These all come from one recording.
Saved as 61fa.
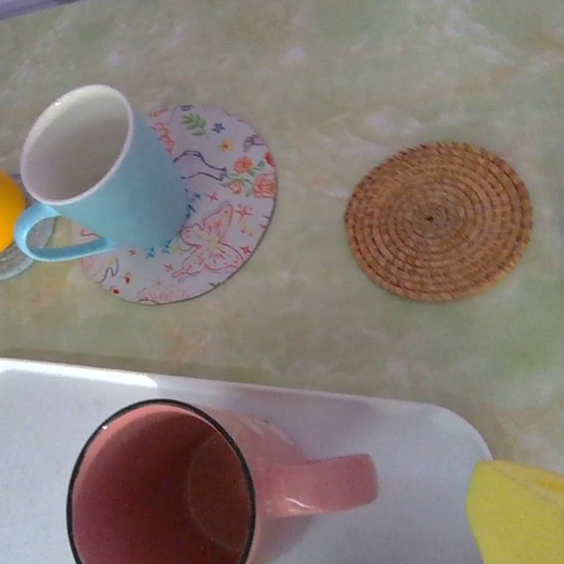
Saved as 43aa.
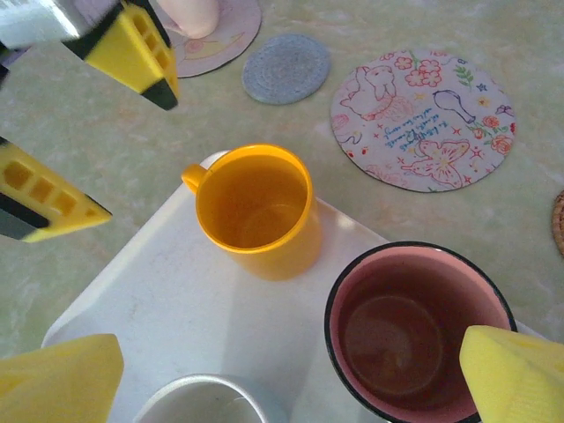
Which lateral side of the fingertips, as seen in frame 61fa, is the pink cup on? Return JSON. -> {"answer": "left"}
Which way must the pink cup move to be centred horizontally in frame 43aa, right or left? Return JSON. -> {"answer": "left"}
